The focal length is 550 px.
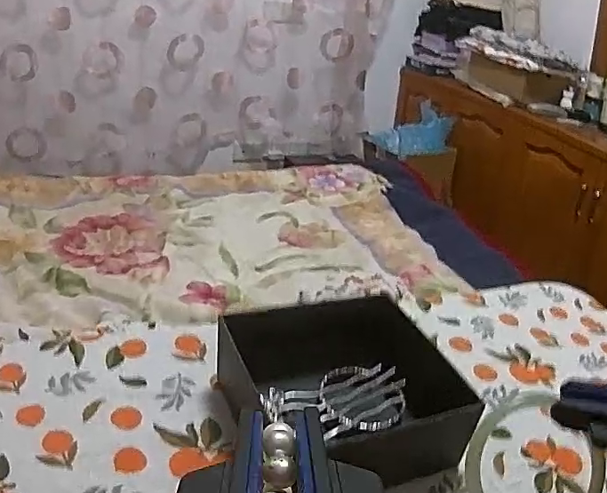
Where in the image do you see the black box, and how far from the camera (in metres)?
(422, 447), 0.293 metres

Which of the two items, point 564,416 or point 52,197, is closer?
point 564,416

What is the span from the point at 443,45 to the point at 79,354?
2172 mm

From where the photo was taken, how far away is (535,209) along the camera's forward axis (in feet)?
5.68

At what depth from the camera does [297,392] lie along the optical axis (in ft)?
1.22

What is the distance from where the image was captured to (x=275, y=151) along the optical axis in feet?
7.52

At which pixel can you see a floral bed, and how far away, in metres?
(139,235), 1.174 metres

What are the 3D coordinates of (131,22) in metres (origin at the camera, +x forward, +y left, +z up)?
(1.866, 0.636, 0.853)

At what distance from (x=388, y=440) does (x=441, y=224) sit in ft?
3.75

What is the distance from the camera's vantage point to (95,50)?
73.14 inches

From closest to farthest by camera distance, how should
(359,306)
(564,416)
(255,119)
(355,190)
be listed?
(564,416) → (359,306) → (355,190) → (255,119)

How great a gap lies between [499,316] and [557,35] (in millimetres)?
1985

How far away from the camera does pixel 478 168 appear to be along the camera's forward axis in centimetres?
198.5

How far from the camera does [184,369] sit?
383 mm

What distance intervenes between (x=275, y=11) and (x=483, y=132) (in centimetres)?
93.8

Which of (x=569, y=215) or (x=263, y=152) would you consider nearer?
(x=569, y=215)

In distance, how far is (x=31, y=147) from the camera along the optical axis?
1909 mm

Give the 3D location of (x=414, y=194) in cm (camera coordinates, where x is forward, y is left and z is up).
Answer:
(150.8, -31.1, 14.8)

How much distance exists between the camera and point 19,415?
0.32 meters

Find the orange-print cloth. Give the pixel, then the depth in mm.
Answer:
[33, 447], 295 mm
